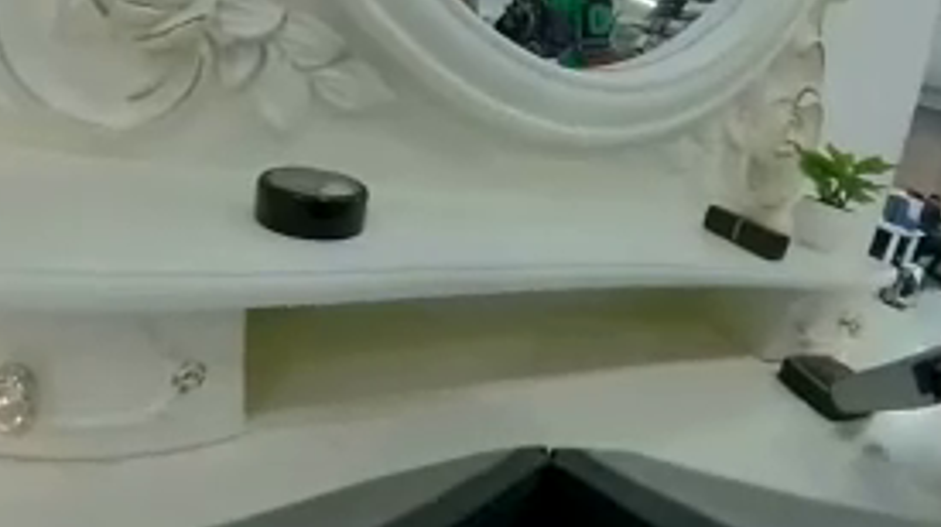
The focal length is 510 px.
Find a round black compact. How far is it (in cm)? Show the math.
Pixel: (309, 207)
Edge pixels: (254, 197), (363, 210)
Size in the image = √((363 − 254)² + (210 − 197)²) = 110 px
Physical size ≈ 4.7 cm
Depth = focal length × physical size ÷ size in the image = 510 × 4.7 ÷ 110 = 21.8 cm
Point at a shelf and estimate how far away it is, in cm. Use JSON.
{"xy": [56, 230], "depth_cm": 14.5}
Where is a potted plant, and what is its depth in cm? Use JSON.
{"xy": [836, 165], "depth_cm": 43.3}
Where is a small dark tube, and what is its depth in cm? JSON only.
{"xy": [744, 230], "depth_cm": 37.9}
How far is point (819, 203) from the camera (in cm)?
43.7
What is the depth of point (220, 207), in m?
0.210
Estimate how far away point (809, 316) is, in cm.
40.0
